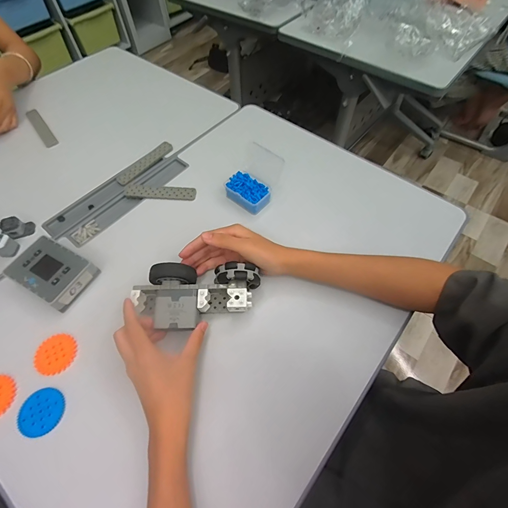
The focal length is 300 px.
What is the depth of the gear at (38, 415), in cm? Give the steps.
Edge pixels: (41, 389), (41, 437)
Actual span ≈ 5.7 cm
Span in pixels = 437 - 389 = 48 px
Distance = focal length · actual span / span in pixels = 300 · 5.7 / 48 = 35.6 cm
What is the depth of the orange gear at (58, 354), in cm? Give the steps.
Edge pixels: (34, 354), (76, 354)
Actual span ≈ 5.5 cm
Span in pixels = 76 - 34 = 42 px
Distance = focal length · actual span / span in pixels = 300 · 5.5 / 42 = 39.3 cm
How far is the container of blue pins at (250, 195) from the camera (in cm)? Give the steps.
Edge pixels: (229, 178), (266, 204)
Actual span ≈ 7.8 cm
Span in pixels = √((266 - 229)² + (204 - 178)²) = 45 px
Distance = focal length · actual span / span in pixels = 300 · 7.8 / 45 = 52.0 cm
